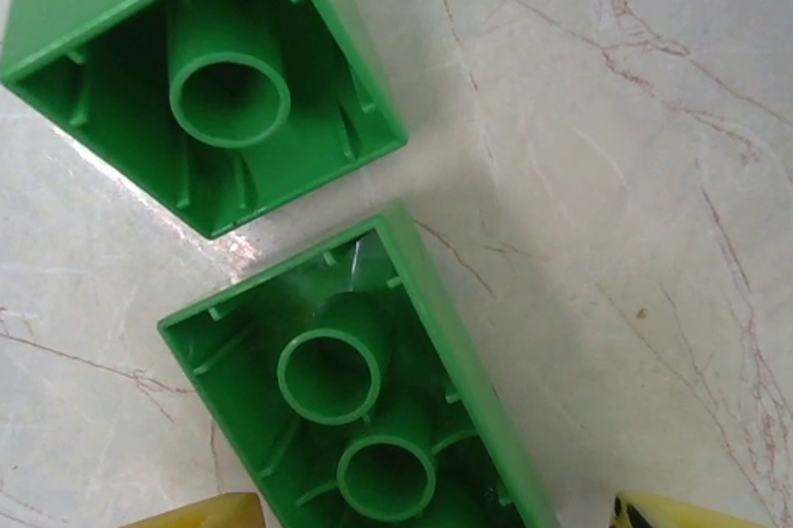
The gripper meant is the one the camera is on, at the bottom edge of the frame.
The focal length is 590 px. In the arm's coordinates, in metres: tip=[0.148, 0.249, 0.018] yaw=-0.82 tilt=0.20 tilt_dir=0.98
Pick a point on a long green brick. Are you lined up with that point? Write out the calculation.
Long green brick: pixel (382, 465)
Where the gripper would land: (436, 524)
Error right in the image ≈ -0.008 m
Error up in the image ≈ 0.012 m
Image right, in the arm's axes = (cos(yaw), sin(yaw)) = (cos(-0.82), sin(-0.82)) = (0.682, -0.731)
Image up, in the arm's axes = (-sin(yaw), cos(yaw)) = (0.731, 0.682)
Move = error right × image right + error up × image up = -0.008 × (0.682, -0.731) + 0.012 × (0.731, 0.682) = (0.003, 0.014) m
New position = tip + move = (0.148, 0.249) + (0.003, 0.014) = (0.151, 0.263) m
Length of the move = √(0.003² + 0.014²) = 0.014 m
Lined up (within 0.02 m)? 0.014 < 0.02, so yes
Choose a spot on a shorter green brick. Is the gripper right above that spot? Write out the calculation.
Shorter green brick: pixel (195, 77)
Where the gripper would land: (436, 524)
Error right in the image ≈ -0.027 m
Error up in the image ≈ 0.066 m
Image right, in the arm's axes = (cos(yaw), sin(yaw)) = (cos(-0.82), sin(-0.82)) = (0.682, -0.731)
Image up, in the arm's axes = (-sin(yaw), cos(yaw)) = (0.731, 0.682)
Move = error right × image right + error up × image up = -0.027 × (0.682, -0.731) + 0.066 × (0.731, 0.682) = (0.030, 0.065) m
New position = tip + move = (0.148, 0.249) + (0.030, 0.065) = (0.178, 0.314) m
Length of the move = √(0.030² + 0.065²) = 0.072 m
Lined up (within 0.02 m)? 0.072 ≥ 0.02, so no
